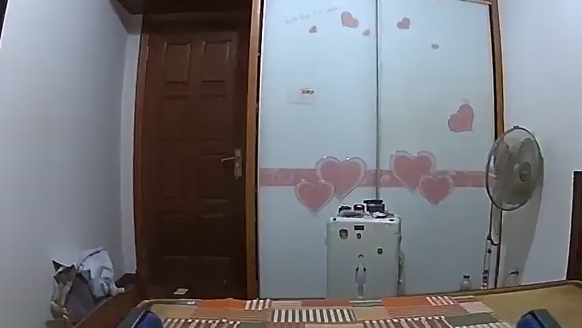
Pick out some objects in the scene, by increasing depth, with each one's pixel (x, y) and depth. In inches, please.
1. electric fan: [514, 167], 77.9 in
2. white suitcase: [364, 253], 80.5 in
3. wooden door: [189, 200], 112.2 in

